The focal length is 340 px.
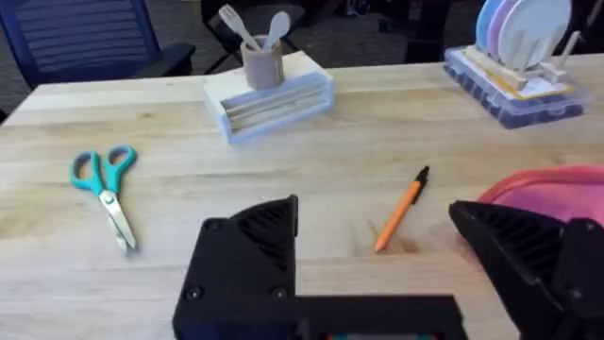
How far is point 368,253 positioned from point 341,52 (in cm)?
217.6

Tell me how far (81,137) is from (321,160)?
0.38 m

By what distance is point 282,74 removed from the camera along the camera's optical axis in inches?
20.76

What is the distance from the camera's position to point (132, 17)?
3.513ft

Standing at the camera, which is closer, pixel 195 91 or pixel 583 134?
pixel 583 134

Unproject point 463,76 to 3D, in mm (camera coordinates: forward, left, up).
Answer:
(586, -281, 165)

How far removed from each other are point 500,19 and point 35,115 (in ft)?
2.52

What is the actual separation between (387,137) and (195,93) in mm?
348

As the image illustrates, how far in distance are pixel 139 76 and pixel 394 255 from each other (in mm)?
865

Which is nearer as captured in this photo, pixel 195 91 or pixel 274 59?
pixel 274 59

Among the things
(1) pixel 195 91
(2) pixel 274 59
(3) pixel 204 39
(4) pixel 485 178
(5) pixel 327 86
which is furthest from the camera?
(3) pixel 204 39

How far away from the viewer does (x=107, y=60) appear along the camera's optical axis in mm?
1105

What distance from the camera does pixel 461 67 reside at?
58.7 cm

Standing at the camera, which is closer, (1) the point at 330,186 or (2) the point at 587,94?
(1) the point at 330,186

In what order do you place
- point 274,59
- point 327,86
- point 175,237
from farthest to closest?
point 327,86, point 274,59, point 175,237

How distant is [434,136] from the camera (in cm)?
51.0

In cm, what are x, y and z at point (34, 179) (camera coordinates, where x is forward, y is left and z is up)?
(48.4, 37.4, -0.9)

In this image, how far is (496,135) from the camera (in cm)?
50.5

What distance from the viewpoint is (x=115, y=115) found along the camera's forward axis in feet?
1.91

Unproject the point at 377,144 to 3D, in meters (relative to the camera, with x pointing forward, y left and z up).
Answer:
(0.502, -0.114, 0.042)

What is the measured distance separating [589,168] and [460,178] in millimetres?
141

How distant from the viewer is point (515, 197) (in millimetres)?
326

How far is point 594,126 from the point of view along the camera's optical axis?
0.51 m
